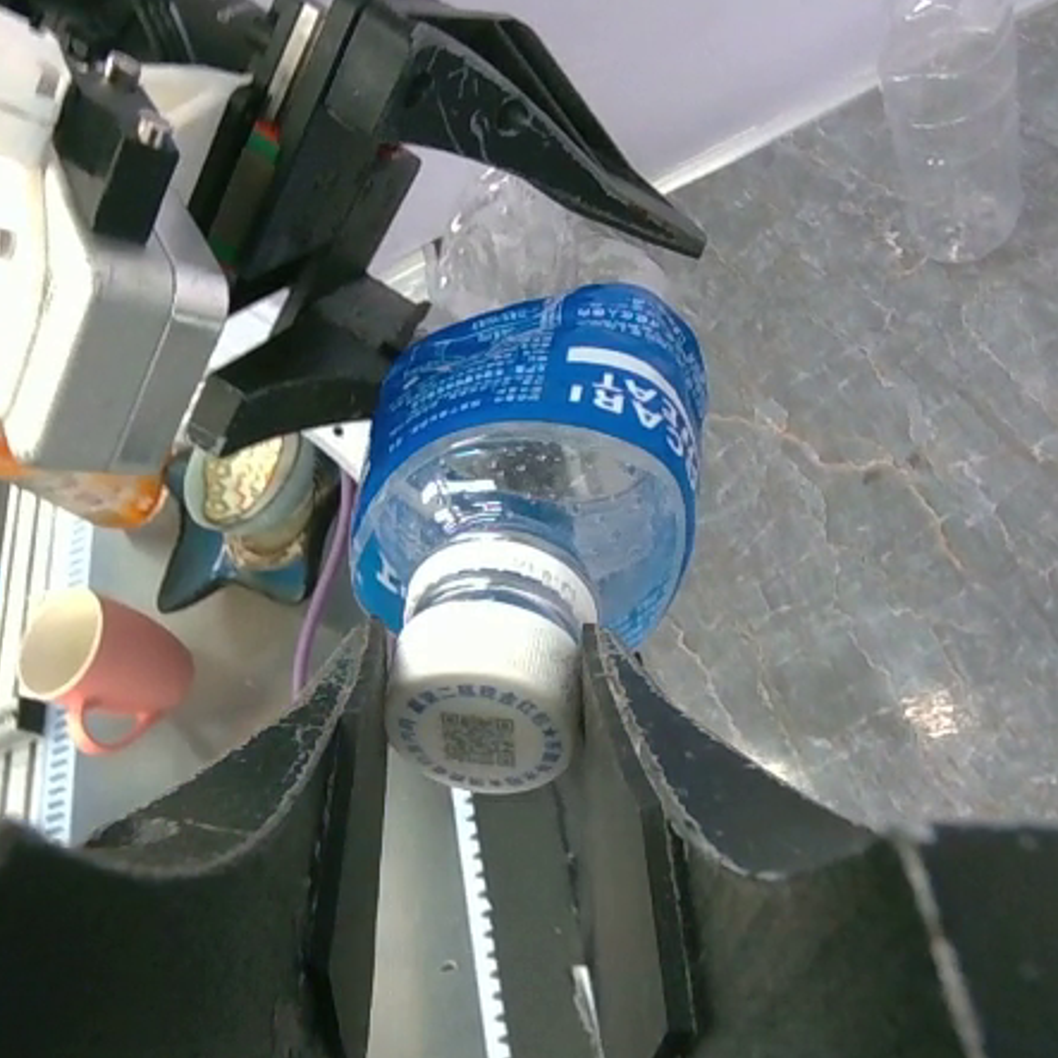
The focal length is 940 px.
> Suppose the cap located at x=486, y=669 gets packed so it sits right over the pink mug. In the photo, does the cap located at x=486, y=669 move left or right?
left
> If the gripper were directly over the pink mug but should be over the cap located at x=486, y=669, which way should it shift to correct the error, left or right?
right
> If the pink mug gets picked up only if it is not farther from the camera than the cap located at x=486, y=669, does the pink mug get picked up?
no
